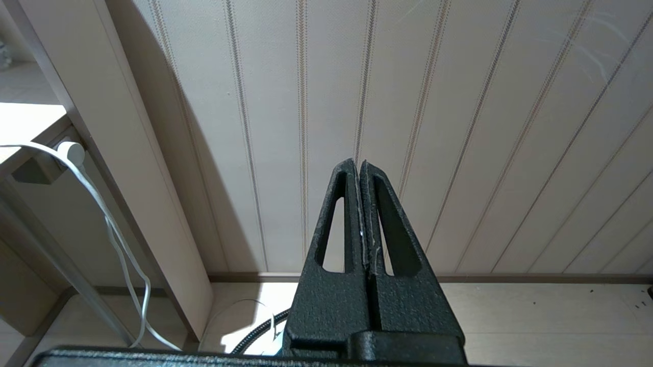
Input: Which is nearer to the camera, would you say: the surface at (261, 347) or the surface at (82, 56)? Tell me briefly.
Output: The surface at (82, 56) is nearer the lens.
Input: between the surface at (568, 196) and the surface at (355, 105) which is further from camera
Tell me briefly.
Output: I'd go with the surface at (568, 196).
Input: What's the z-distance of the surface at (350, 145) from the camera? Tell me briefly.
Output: I'd estimate 72.5 cm.
